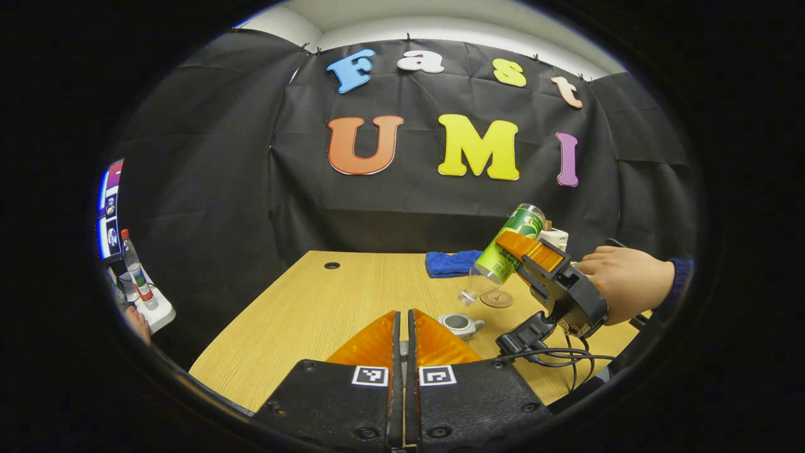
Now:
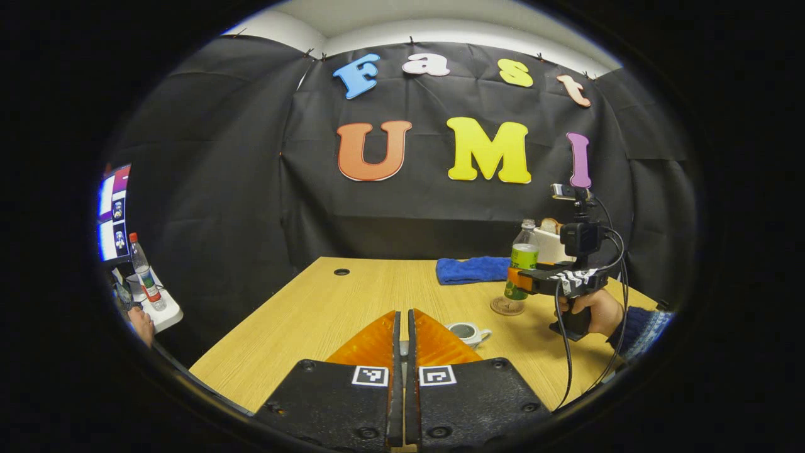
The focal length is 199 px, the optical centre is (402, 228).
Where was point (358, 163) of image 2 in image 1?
[349, 157]
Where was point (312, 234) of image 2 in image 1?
[301, 228]
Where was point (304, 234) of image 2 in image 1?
[293, 227]
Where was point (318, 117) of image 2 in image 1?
[310, 110]
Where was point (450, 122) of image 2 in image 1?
[442, 118]
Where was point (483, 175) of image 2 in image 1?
[472, 171]
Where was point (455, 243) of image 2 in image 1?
[443, 238]
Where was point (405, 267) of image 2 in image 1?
[395, 260]
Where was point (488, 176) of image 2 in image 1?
[477, 172]
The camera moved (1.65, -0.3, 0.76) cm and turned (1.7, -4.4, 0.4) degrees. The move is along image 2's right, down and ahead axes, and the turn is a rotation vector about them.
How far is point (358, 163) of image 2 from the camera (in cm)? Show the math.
Same point in image 1: (349, 157)
Lens distortion: too large to triangulate
Depth ≈ 72.7 cm
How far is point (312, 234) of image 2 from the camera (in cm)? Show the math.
Same point in image 1: (301, 228)
Lens distortion: too large to triangulate
Depth ≈ 78.6 cm
